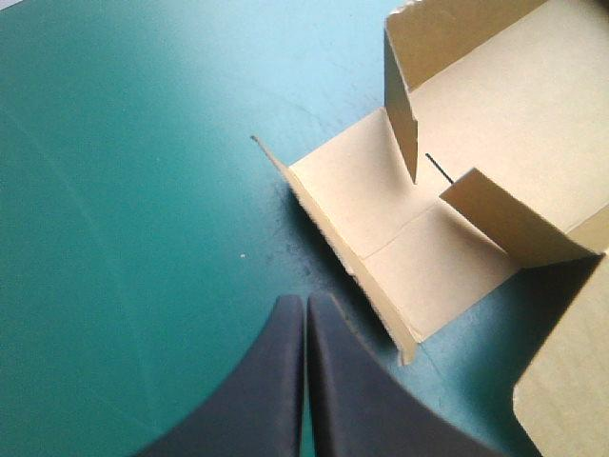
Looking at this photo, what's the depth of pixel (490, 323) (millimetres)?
347 mm
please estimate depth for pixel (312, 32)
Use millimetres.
426 mm
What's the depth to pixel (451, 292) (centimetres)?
34.6 cm
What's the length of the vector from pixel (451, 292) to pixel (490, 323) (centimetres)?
3.7 cm
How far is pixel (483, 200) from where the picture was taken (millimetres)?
312 mm
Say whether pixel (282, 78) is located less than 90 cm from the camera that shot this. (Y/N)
Y
